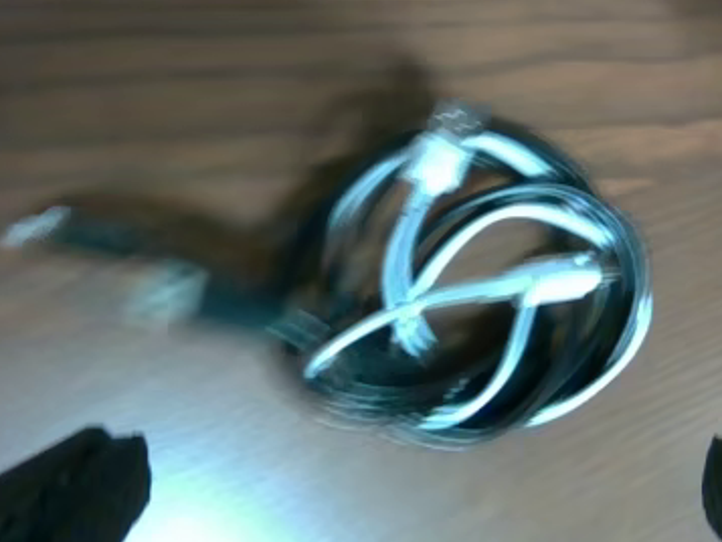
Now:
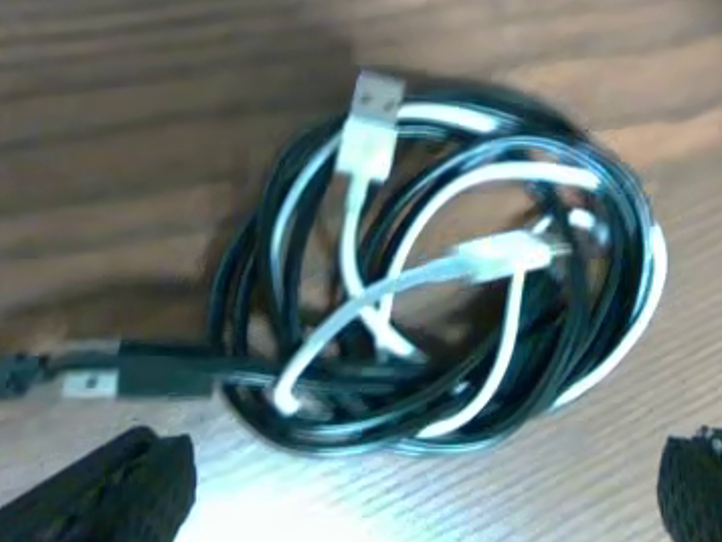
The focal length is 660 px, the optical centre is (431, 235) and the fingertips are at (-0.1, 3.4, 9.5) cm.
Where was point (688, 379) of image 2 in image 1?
[656, 352]
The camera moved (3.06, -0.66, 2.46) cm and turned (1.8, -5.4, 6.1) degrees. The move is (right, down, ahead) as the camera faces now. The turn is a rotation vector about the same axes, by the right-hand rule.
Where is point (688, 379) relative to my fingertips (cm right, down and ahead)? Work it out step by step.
Same point in image 1: (656, 352)
Lens distortion: small
With the camera's turn undone = (656, 352) rotated by (-1.8, 5.4, -6.1) degrees = (742, 349)
Parallax in x = 742 - 688 = 54 px
Pixels from centre = 742 - 431 = 311 px
Depth = (focal length × move right - pixels from centre × move ahead) / parallax = (660 × 3.06 - 311 × 2.46) / 54 = (2019.6 - 765.06) / 54 = 1254.54 / 54 = 23.2 cm
Right of the camera = (x - centre x) × depth / focal length = (688 - 431) × 23.2 / 660 = 9.0 cm
Down from the camera = (y - centre y) × depth / focal length = (379 - 235) × 23.2 / 660 = 5.1 cm
From the fingertips = (right, down, depth) - fingertips = (9.0, 5.1, 23.2) - (-0.1, 3.4, 9.5) = (9.1, 1.7, 13.7) cm
Would the fingertips close on that exact spot? no
